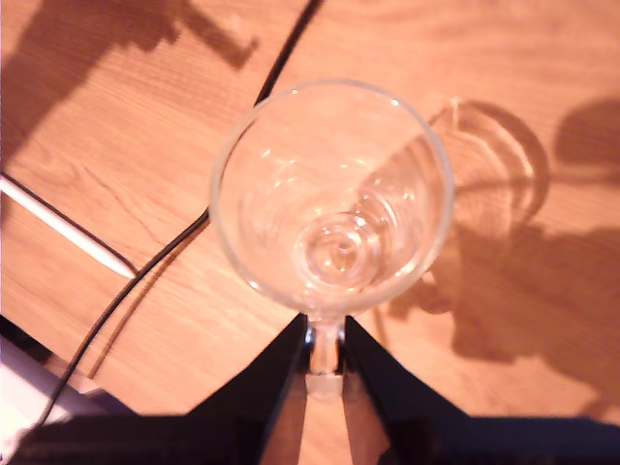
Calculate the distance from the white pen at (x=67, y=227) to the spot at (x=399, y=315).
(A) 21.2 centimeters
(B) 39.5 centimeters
(A)
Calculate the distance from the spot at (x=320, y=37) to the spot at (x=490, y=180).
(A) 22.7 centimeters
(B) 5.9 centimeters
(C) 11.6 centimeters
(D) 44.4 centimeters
(C)
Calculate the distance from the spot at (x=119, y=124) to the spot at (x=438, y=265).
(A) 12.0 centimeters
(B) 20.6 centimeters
(B)
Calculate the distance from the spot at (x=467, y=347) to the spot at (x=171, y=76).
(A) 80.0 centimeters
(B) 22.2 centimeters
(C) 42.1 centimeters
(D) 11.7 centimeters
(B)
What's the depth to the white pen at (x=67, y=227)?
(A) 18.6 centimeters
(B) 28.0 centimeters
(B)
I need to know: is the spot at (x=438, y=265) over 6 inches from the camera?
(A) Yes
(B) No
(A)
